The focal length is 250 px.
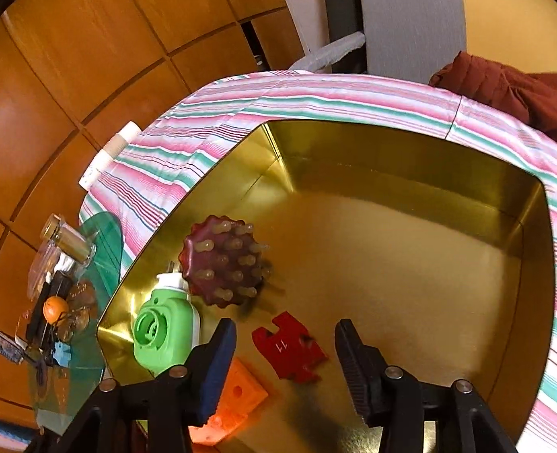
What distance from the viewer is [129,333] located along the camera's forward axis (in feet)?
0.591

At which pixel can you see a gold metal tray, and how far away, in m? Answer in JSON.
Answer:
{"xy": [407, 155], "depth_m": 0.183}

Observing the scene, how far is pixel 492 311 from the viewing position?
11.1cm

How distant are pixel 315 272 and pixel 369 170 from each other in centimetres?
11.4

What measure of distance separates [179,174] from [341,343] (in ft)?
1.016

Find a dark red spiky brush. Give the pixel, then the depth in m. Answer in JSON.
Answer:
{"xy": [222, 266], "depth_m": 0.151}

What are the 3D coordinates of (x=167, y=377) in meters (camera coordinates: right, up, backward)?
(-0.038, -0.049, -0.065)

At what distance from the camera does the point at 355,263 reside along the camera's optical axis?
0.172 metres

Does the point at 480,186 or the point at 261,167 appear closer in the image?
the point at 480,186

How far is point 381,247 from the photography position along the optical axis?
0.564ft

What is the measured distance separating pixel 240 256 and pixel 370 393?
0.378 ft

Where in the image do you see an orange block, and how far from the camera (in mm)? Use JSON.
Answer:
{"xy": [239, 396], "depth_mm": 119}

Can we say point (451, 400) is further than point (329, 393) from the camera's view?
No

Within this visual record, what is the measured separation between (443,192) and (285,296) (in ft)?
0.528

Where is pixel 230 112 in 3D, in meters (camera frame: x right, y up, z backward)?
(-0.092, 0.222, -0.436)

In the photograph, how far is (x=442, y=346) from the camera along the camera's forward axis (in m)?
0.115

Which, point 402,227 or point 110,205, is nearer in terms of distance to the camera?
point 402,227

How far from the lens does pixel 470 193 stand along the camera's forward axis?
161 millimetres

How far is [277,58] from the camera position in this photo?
1017 millimetres

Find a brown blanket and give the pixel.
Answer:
(527,90)

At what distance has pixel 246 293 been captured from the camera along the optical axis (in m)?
0.155
